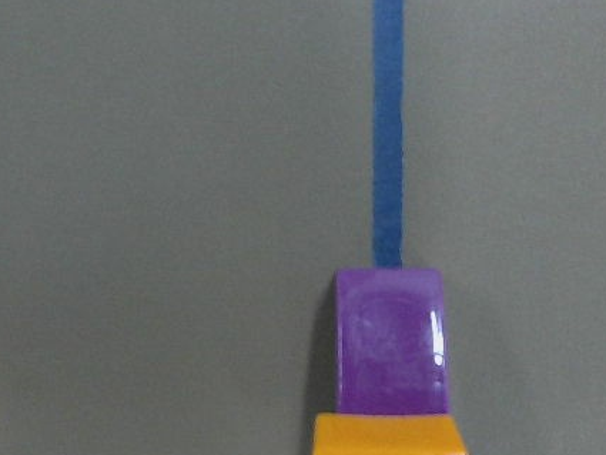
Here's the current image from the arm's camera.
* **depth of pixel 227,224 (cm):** 21.5
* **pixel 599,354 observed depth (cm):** 20.8
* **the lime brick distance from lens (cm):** No lime brick in view.
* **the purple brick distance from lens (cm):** 18.7
